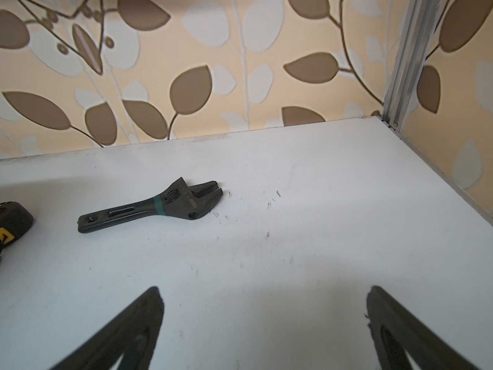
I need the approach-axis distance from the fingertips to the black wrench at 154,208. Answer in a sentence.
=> Depth-wise, along the approach, the black wrench at 154,208 lies in front of the fingers by 6.9 inches.
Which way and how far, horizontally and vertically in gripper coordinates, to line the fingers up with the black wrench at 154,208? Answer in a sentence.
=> To line the gripper up with the black wrench at 154,208 in its own frame, it should move 5.8 inches to the left and 2.8 inches down.
